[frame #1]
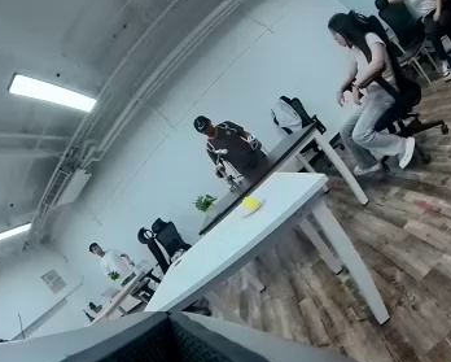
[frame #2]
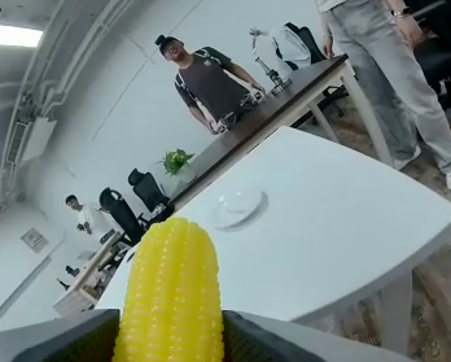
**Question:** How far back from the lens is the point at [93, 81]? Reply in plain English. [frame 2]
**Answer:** In camera coordinates, the point at [93, 81] has a depth of 2.74 m.

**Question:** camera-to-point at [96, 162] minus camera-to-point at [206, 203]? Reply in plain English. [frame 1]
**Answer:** The extra depth of the point at [96, 162] over the point at [206, 203] is 2.16 m.

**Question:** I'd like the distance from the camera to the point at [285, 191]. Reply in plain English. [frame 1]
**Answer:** From the lens, the point at [285, 191] is about 0.78 m away.

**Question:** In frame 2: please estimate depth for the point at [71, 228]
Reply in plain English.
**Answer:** The z-distance from the camera to the point at [71, 228] is 3.96 m.

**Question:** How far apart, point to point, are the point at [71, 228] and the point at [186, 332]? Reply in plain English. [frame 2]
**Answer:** The point at [186, 332] lies at a distance from the point at [71, 228] of about 5.64 m.

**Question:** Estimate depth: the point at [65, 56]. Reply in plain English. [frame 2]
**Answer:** The point at [65, 56] appears at a camera distance of 2.25 m.

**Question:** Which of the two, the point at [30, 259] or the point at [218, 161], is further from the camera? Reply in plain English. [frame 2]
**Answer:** Ranking the point at [30, 259] and the point at [218, 161] by depth, the farther comes out as the point at [30, 259].

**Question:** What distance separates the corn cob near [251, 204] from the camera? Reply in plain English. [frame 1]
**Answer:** The distance between the lens and the corn cob near [251, 204] is 0.88 m.

